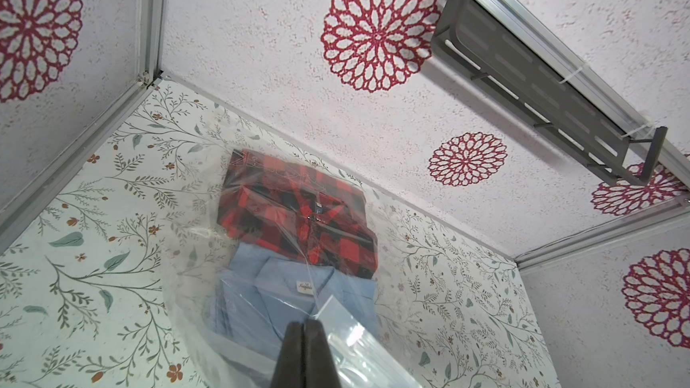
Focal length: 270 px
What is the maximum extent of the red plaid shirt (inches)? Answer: about 12.3 inches
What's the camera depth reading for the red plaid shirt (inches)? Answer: about 19.7 inches
